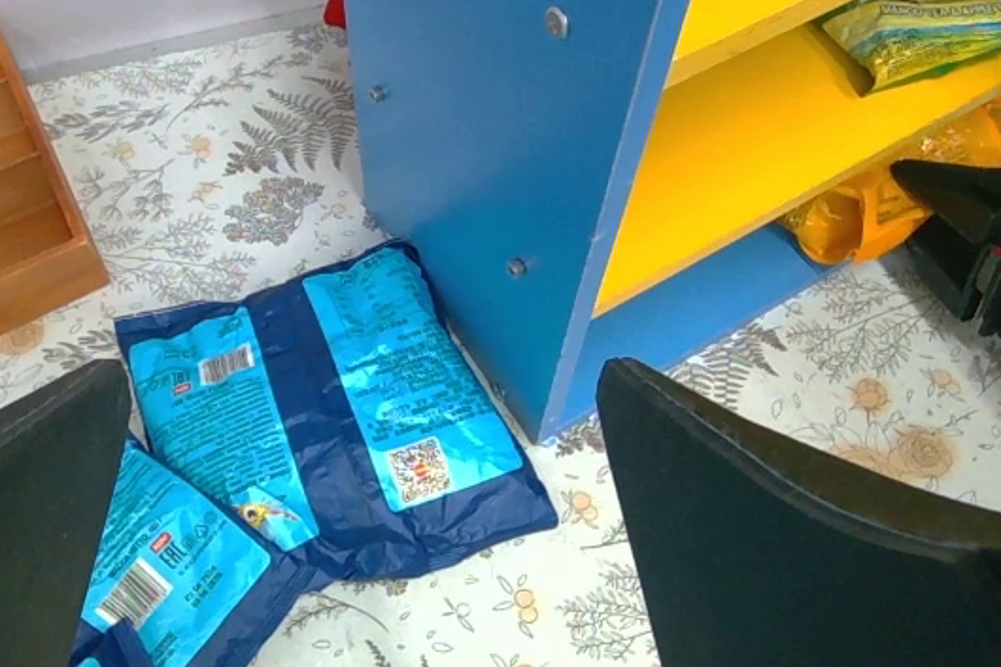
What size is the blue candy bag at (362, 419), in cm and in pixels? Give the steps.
Real size ≈ 16.3 cm
Opposite edges: (182, 473), (479, 385)
Apparent size = √((479 − 182)² + (473 − 385)²) = 310 px
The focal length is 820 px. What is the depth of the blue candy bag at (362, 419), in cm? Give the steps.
Depth = focal length × real size ÷ apparent size = 820 × 16.3 ÷ 310 = 43.1 cm
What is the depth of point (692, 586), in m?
0.107
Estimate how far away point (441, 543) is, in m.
0.410
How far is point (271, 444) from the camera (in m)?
0.417
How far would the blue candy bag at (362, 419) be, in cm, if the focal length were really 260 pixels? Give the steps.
Depth = focal length × real size ÷ apparent size = 260 × 16.3 ÷ 310 = 13.7 cm
